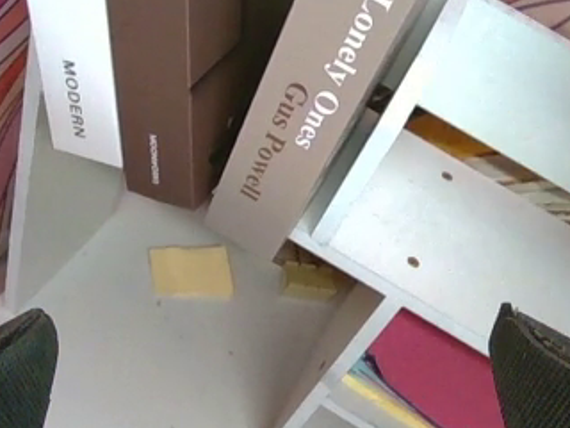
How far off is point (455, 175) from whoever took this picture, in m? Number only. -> 0.49
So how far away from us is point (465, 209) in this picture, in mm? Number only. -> 466
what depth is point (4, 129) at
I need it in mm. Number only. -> 573
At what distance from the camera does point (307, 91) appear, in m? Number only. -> 0.31
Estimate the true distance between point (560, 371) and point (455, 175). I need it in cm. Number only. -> 38
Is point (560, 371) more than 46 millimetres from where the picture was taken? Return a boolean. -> True
